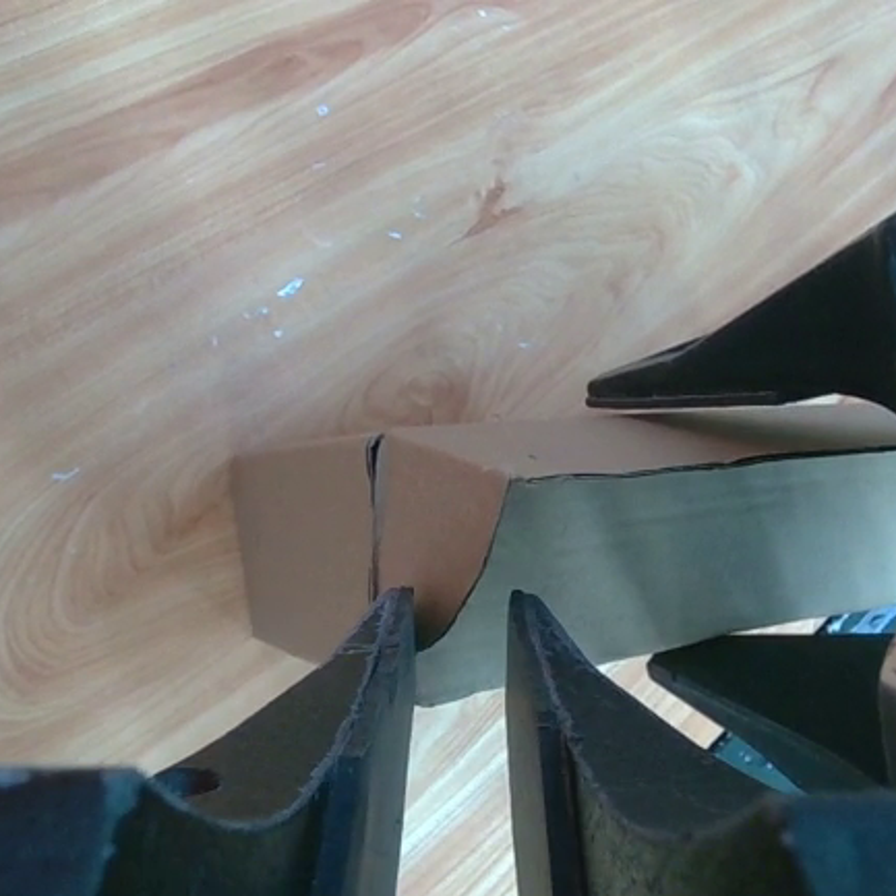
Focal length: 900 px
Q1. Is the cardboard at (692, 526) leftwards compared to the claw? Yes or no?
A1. no

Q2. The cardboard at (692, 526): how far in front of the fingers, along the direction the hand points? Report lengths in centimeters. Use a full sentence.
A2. For the fingertips to be even with the cardboard at (692, 526), the arm must advance 3.2 centimeters.

